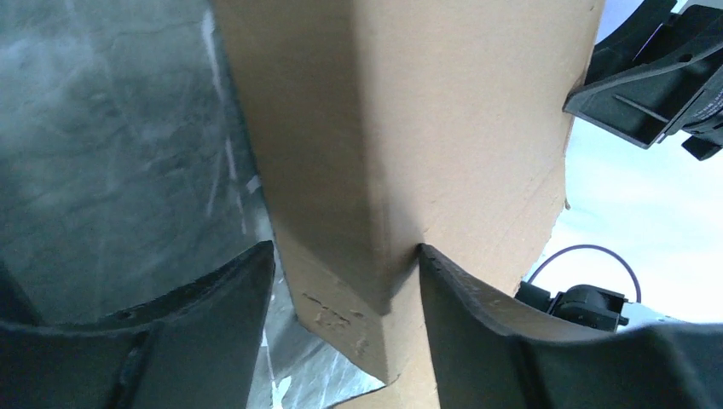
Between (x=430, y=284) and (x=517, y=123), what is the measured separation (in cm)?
11.2

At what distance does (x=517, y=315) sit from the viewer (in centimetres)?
7.8

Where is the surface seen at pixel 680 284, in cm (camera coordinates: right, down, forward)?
(55.1, 13.3, 62.6)

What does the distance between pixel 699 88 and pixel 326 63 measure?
0.313 meters

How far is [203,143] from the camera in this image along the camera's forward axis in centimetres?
12.8

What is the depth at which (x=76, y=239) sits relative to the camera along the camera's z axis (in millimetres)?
106

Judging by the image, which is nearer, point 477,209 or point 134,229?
point 134,229

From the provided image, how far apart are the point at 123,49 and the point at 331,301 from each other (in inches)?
4.54

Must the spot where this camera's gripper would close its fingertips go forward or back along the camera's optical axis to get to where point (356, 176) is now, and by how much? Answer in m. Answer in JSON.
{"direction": "back", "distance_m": 0.042}

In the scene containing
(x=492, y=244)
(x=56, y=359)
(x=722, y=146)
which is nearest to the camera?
(x=56, y=359)

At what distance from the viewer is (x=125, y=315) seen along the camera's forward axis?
0.077 meters

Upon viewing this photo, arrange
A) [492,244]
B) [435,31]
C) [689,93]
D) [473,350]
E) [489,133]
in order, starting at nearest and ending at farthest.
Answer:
[473,350] < [435,31] < [489,133] < [492,244] < [689,93]

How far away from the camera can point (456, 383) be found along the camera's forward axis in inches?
3.85

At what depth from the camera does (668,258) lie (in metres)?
0.625

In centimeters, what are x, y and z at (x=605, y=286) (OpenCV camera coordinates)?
(47.9, 15.6, 71.2)

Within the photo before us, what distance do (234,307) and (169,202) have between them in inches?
1.79

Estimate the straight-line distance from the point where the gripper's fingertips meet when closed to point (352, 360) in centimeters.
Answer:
6.0

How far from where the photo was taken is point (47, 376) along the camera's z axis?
47 mm

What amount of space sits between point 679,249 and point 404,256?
0.703 metres

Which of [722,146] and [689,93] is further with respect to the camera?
[722,146]

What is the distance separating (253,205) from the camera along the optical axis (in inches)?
6.03

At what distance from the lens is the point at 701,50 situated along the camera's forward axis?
252mm

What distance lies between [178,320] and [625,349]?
0.247ft

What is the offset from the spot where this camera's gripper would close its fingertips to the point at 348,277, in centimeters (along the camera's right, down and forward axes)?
(0.1, 0.9, -1.1)

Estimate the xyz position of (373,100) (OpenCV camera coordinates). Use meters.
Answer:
(0.003, -0.027, 0.094)

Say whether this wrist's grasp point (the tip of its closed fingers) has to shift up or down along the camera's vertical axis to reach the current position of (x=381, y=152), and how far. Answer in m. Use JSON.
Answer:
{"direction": "up", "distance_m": 0.032}

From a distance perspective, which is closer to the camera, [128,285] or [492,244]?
[128,285]
